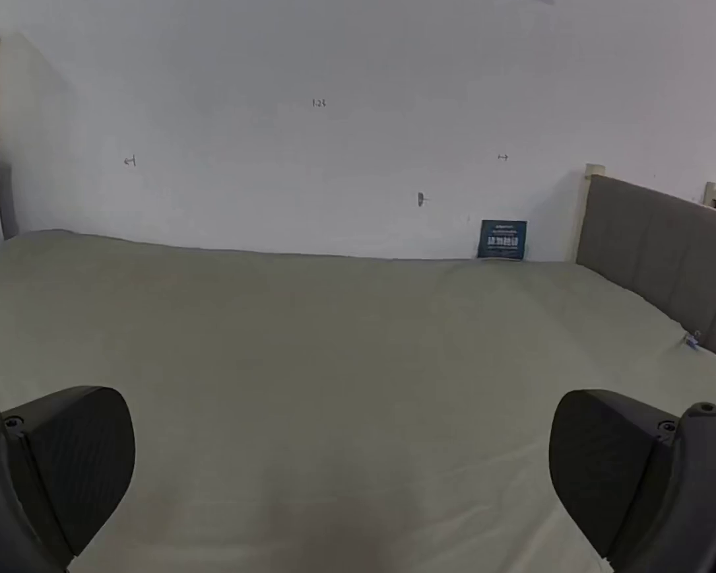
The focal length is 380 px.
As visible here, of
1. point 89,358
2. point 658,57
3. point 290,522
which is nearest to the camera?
point 290,522

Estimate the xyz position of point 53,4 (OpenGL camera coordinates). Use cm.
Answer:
(-111.6, 93.7, -76.4)

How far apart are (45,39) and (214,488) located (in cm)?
150.7

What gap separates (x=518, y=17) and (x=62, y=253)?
5.323 feet

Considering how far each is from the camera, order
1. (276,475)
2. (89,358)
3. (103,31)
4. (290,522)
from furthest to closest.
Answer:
(103,31), (89,358), (276,475), (290,522)

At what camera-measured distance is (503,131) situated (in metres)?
1.073

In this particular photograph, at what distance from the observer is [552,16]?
0.913m

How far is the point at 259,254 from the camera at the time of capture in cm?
109.9

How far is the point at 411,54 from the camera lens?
3.154 feet

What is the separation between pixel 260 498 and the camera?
15.48 inches

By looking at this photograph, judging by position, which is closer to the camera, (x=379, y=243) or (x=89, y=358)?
(x=89, y=358)

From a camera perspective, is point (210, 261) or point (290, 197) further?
point (290, 197)

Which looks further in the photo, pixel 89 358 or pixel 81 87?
pixel 81 87

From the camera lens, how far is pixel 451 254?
4.050 feet

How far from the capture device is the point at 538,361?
2.145 ft

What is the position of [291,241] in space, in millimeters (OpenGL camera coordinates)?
(-213, 139, -1182)

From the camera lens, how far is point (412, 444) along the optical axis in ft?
1.615

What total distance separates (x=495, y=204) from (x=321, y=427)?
3.127ft

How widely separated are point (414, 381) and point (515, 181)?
0.843 m

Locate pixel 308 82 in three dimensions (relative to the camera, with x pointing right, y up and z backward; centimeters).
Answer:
(-14.6, 59.3, -98.2)

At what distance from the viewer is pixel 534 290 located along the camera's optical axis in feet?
3.079

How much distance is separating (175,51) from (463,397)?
3.929ft

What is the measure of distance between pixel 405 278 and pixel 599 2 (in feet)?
3.972
